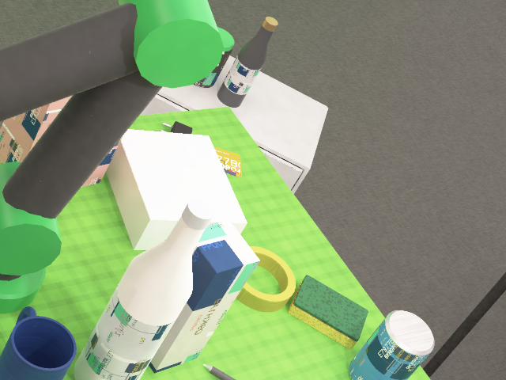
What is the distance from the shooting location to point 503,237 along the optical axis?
3.569m

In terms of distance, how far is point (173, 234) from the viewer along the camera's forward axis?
3.997 ft

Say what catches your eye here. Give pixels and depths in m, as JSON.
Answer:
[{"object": "box", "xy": [168, 183], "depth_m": 1.584}, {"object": "bottle", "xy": [145, 303], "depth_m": 1.245}]

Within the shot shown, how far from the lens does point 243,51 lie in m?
2.535

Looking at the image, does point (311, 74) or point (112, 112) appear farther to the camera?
point (311, 74)

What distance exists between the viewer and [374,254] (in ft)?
10.597

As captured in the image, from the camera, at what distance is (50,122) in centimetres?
143.4

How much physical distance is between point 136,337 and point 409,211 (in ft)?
7.399

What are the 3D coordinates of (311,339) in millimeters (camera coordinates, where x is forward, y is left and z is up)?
(1583, -81, -205)

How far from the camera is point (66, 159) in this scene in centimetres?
125.8

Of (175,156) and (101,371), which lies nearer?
(101,371)

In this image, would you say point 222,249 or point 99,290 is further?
point 99,290

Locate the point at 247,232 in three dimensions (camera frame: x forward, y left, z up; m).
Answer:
(1.683, 0.009, -0.062)

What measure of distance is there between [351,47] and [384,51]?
0.149m

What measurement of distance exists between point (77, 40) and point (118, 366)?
38.5 cm

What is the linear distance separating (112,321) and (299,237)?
1.645 feet

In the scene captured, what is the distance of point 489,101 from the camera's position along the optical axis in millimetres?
4146

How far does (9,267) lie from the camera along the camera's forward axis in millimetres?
1337
